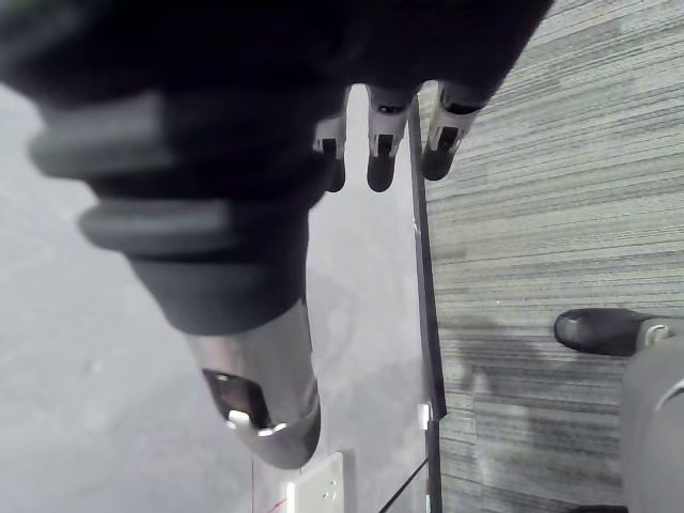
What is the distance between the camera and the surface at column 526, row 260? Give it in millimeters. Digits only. 578
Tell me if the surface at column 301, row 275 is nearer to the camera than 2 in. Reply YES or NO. NO
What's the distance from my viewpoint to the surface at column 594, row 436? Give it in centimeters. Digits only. 49.7
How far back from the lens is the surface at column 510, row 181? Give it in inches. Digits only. 24.0
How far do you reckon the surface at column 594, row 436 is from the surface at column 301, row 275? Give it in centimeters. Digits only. 64.8
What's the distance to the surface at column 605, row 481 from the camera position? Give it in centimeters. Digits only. 48.1
